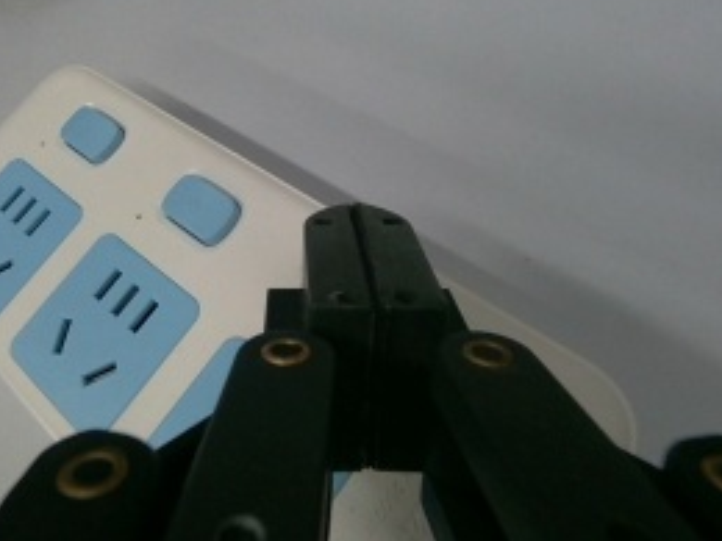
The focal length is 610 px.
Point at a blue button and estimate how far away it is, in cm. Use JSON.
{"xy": [204, 209], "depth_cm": 13.0}
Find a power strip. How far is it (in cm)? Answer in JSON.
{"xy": [106, 242], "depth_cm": 13.5}
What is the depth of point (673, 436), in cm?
11.3
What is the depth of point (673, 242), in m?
0.127
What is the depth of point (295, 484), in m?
0.051
